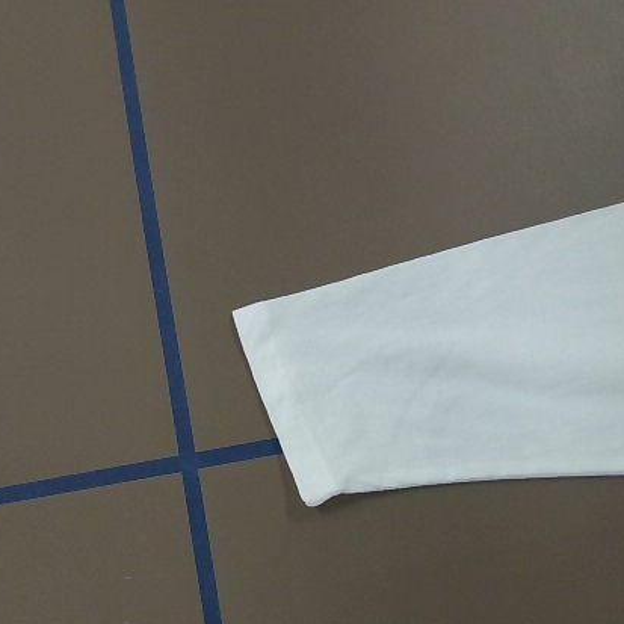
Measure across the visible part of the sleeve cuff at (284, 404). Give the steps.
Actual size ≈ 12.8 cm
Edge pixels: (246, 307), (323, 501)
Size in pixels = √((323 - 246)² + (501 - 307)²) = 209 px
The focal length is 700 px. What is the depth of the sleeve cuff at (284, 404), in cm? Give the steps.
Depth = focal length × actual size / size in pixels = 700 × 12.8 / 209 = 42.9 cm
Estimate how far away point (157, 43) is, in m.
0.478
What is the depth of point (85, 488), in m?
0.422
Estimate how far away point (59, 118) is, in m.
0.469
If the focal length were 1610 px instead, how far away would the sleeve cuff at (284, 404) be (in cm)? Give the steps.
Depth = focal length × actual size / size in pixels = 1610 × 12.8 / 209 = 98.6 cm
